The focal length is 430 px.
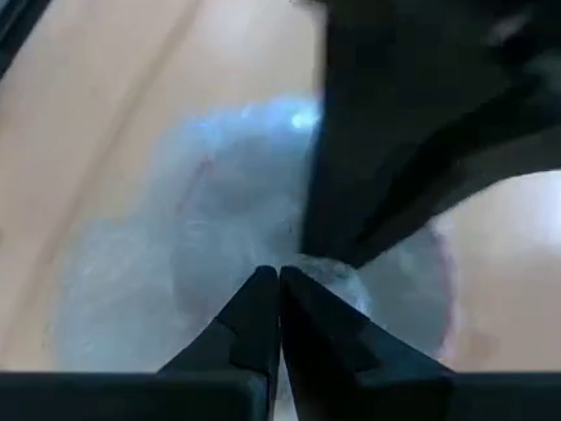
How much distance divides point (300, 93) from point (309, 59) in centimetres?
2.3

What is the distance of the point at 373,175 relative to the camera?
0.100 metres

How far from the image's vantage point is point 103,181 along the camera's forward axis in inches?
7.79

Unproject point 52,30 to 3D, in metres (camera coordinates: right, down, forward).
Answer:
(-0.115, -0.091, 0.207)

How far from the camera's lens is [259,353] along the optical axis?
6.3cm

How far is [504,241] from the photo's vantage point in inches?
9.99

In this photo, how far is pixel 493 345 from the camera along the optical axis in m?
0.236

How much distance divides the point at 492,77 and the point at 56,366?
18.9 cm

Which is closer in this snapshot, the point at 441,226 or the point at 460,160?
the point at 460,160

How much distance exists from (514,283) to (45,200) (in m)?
0.253

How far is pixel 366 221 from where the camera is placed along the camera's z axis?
105 mm

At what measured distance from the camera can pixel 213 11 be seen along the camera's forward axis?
0.771 ft

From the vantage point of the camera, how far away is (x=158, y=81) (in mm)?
217

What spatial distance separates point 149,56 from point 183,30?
0.97 inches

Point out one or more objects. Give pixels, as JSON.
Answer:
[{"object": "bunched wrap", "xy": [281, 237]}]

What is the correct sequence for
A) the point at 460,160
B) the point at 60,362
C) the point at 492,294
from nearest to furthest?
1. the point at 460,160
2. the point at 60,362
3. the point at 492,294

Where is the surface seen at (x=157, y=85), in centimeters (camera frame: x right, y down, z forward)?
(-6.4, -6.5, 21.6)

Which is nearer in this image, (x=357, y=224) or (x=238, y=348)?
(x=238, y=348)
